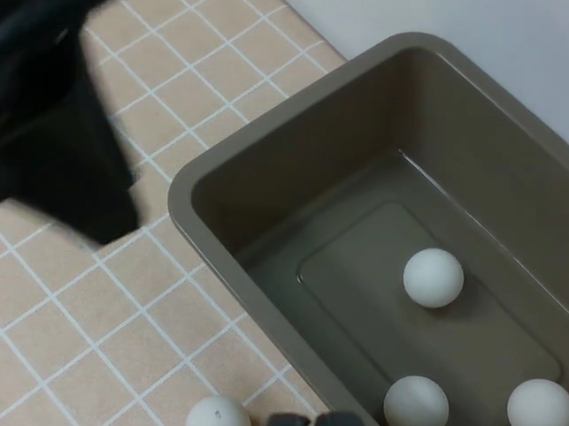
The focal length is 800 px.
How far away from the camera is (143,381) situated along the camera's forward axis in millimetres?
517

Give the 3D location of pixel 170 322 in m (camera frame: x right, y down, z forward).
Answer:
(-0.077, 0.074, 0.539)

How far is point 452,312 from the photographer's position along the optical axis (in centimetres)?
54.9

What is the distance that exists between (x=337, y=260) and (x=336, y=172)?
0.067 metres

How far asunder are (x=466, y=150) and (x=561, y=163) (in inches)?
2.98

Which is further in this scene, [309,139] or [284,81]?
[284,81]

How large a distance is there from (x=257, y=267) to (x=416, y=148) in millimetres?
151

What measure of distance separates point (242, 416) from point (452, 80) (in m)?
0.262

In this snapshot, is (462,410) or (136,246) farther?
(136,246)

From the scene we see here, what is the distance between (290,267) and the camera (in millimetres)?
561

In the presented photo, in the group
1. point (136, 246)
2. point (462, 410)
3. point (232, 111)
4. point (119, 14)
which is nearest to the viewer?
point (462, 410)

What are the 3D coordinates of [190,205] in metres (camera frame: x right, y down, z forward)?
(-0.056, -0.004, 0.482)

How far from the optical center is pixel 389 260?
0.568 metres

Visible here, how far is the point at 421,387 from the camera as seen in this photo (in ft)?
1.590

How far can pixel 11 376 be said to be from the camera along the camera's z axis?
51.4cm

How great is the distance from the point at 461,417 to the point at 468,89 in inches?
8.49

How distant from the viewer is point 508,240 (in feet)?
1.876

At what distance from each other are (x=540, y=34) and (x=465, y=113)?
81 millimetres

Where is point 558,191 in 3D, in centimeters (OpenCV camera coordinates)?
(17.6, -1.4, 51.8)

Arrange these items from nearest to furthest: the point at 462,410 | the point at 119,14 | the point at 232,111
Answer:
1. the point at 462,410
2. the point at 232,111
3. the point at 119,14

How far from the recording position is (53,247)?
56.3 centimetres

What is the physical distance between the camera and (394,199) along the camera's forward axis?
0.593 metres

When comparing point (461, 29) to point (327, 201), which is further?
point (327, 201)
